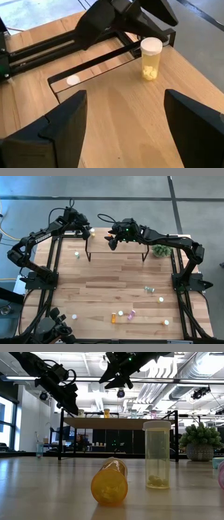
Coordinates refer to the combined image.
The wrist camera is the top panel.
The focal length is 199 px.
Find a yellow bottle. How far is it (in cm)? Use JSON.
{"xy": [150, 58], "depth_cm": 24.5}
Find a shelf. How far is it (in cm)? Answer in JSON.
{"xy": [136, 100], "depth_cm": 26.4}
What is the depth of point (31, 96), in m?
0.467
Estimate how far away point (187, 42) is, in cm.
174.2
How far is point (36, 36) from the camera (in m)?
0.614
